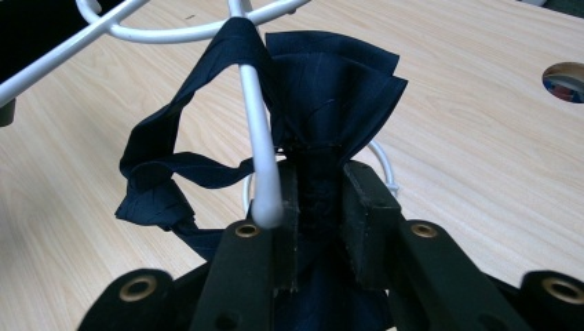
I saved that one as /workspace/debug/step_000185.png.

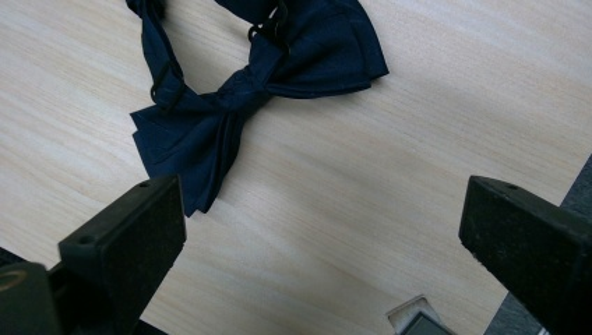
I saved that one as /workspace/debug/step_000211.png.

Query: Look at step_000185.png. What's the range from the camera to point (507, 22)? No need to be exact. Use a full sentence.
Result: Along the camera's viewing axis, point (507, 22) is 0.32 m out.
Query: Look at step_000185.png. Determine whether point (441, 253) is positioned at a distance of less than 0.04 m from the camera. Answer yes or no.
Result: no
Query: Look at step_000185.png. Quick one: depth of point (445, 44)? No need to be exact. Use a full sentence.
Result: The estimated depth of point (445, 44) from the camera is 0.32 m.
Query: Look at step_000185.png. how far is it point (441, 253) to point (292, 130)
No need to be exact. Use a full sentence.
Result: The straight-line distance between point (441, 253) and point (292, 130) is 0.06 m.
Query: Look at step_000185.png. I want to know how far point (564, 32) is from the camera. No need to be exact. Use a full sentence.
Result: The estimated depth of point (564, 32) from the camera is 0.30 m.
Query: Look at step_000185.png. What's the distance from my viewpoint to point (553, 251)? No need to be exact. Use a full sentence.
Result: Point (553, 251) has a depth from the camera of 0.22 m.
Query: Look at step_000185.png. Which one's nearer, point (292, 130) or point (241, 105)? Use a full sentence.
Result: Depth-wise, of point (292, 130) and point (241, 105), the nearer is point (292, 130).
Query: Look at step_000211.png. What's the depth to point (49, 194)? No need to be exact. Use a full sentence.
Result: The distance between the camera and point (49, 194) comes out to 0.17 m.
